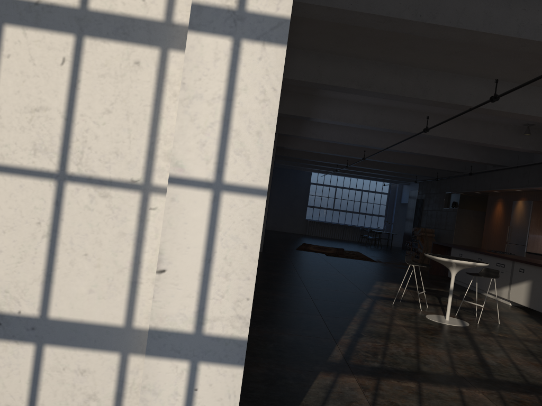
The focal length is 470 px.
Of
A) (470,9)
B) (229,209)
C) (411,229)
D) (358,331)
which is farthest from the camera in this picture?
(411,229)

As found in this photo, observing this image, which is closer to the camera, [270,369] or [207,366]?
[207,366]

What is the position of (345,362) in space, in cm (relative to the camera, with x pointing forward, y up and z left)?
(436, -139, -51)

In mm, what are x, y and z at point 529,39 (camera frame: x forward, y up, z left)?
(4975, 1842, -2525)

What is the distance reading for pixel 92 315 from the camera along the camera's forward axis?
2016 millimetres

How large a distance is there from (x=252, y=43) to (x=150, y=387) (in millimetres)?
1458

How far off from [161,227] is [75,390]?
0.79m

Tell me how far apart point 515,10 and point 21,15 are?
477cm

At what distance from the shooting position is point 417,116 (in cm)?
1080

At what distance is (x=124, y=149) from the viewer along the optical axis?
201cm

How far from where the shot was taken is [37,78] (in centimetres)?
198

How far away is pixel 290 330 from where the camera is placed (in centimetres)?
525

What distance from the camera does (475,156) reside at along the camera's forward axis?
1386cm

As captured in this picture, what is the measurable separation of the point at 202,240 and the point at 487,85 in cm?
739

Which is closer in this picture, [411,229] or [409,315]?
[409,315]

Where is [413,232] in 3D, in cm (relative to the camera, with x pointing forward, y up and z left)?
(1856, -76, -486)

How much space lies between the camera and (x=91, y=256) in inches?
79.2

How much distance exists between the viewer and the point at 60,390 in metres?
2.01

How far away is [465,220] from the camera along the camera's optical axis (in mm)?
16383

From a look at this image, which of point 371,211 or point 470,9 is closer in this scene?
point 470,9

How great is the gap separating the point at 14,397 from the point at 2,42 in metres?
1.51

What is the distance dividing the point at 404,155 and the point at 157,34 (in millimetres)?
15410

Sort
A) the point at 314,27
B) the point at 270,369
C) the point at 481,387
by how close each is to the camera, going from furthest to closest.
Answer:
the point at 314,27, the point at 481,387, the point at 270,369
